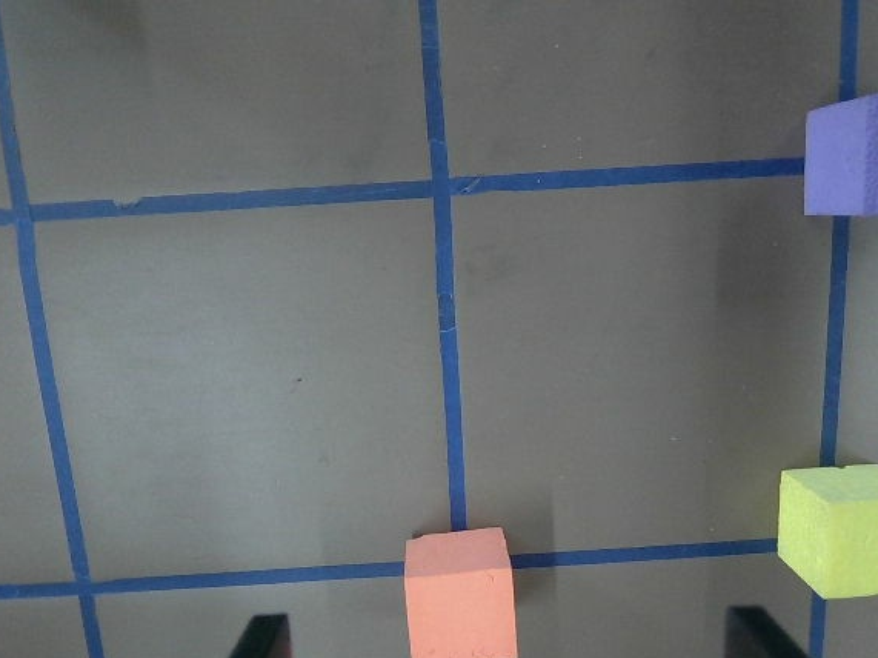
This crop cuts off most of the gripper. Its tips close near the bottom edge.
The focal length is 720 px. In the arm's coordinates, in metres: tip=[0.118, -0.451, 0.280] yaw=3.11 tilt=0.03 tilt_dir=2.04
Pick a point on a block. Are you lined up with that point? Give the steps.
Block: at (855, 523)
Spot straight below the gripper: (464, 398)
Offset right in the picture ≈ 0.216 m
Offset up in the picture ≈ -0.067 m
Picture right, in the arm's axes = (cos(yaw), sin(yaw)) = (cos(3.11), sin(3.11)) = (-1.000, 0.032)
Picture up, in the arm's axes = (-sin(yaw), cos(yaw)) = (-0.032, -1.000)
Move = offset right × picture right + offset up × picture up = 0.216 × (-1.000, 0.032) + (-0.067) × (-0.032, -1.000) = (-0.214, 0.074) m
New position = tip + move = (0.118, -0.451) + (-0.214, 0.074) = (-0.096, -0.377) m
Distance to move = √((-0.214)² + 0.074²) = 0.226 m
Lined up (within 0.02 m)? 0.226 ≥ 0.02, so no
